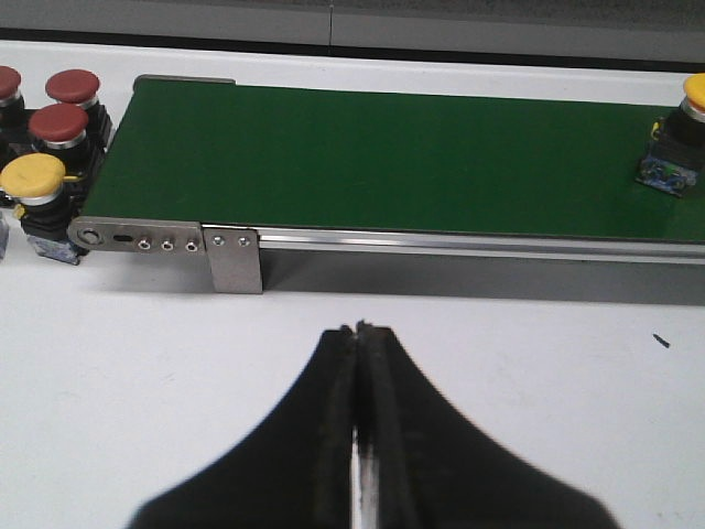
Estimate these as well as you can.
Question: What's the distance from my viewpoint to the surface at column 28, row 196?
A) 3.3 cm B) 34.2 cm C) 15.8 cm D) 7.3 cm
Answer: B)

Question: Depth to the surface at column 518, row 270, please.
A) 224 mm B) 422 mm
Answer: B)

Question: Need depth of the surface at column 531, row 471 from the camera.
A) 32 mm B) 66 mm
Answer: B)

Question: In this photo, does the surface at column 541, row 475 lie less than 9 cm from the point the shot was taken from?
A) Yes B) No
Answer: A)

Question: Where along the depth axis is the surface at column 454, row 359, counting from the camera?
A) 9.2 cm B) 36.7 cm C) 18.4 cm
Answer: B)

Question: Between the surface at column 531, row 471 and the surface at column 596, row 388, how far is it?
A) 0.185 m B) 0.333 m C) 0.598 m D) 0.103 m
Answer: B)

